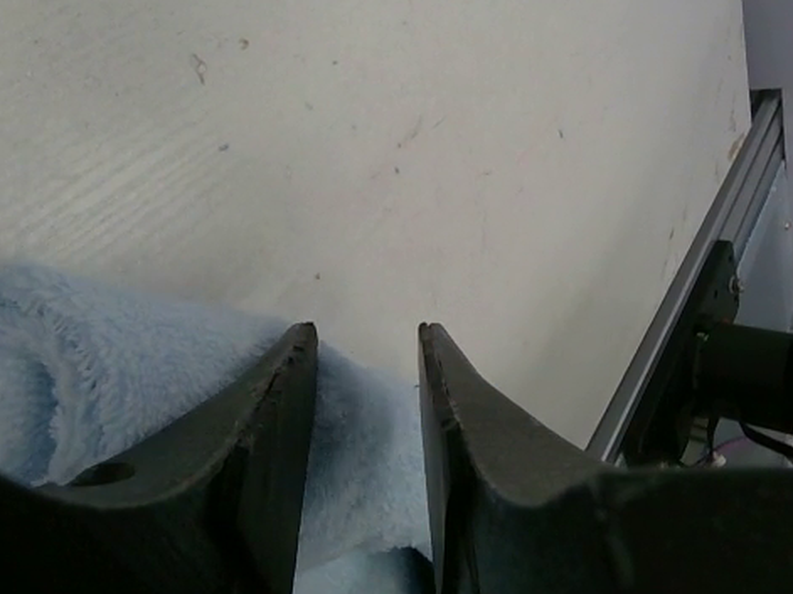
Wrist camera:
[INFO] viewer distance to the light blue terry towel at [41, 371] (centimetres): 11.1
[INFO] the light blue terry towel horizontal side vs hand: left
